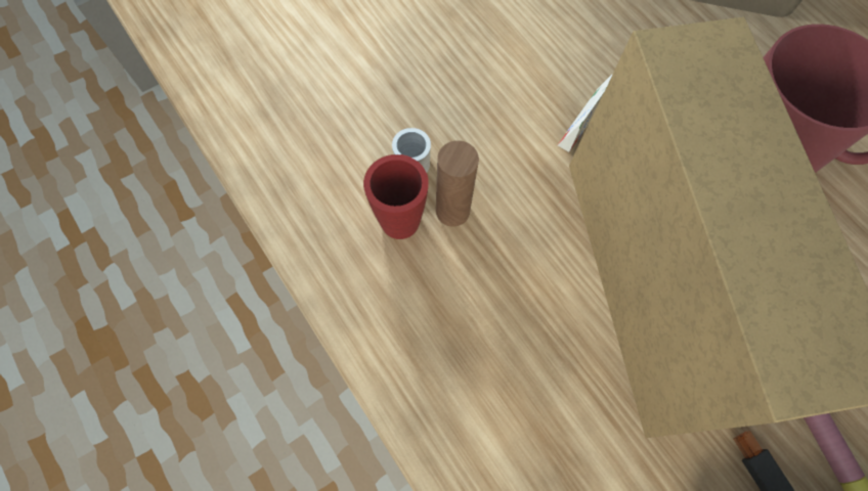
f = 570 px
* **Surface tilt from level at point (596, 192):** 90 degrees
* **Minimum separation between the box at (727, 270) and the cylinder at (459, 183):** 9 centimeters
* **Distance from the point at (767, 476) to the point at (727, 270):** 20 centimeters
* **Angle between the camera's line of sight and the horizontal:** 69 degrees
